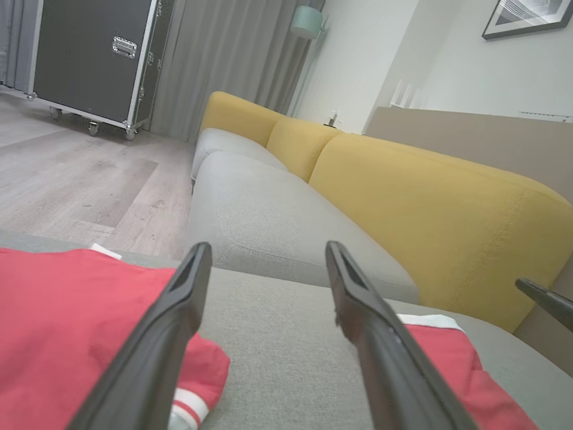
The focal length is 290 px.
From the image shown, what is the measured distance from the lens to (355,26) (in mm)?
2414

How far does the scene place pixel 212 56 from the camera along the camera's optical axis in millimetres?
3134

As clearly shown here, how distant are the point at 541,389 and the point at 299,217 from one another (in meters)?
0.559

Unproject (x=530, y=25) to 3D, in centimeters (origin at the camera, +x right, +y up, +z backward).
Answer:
(107.3, 83.6, -132.5)

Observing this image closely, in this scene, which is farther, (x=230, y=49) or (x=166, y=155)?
(x=230, y=49)

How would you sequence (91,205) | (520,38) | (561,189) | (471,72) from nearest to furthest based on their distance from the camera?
(561,189)
(91,205)
(520,38)
(471,72)

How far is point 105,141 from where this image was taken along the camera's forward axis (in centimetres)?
215.5

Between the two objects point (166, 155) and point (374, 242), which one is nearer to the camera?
point (374, 242)

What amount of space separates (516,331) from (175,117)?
3363 millimetres

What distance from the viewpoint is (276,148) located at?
2371mm

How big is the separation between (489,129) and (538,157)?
0.754 ft

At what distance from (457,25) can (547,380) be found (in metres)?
1.996

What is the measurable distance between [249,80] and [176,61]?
31.26 inches

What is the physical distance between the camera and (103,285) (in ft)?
0.656

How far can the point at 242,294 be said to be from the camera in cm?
34.7

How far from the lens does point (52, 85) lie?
1939 millimetres

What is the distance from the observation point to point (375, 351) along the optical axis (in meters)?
0.068

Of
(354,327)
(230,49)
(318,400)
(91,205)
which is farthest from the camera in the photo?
(230,49)

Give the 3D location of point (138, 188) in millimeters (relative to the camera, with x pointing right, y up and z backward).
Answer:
(-798, 144, -1527)

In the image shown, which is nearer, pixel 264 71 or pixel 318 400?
pixel 318 400

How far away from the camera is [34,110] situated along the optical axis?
221.3cm

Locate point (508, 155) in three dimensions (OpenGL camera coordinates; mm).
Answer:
(759, 202, -1036)

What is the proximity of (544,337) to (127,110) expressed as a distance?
8.478 ft
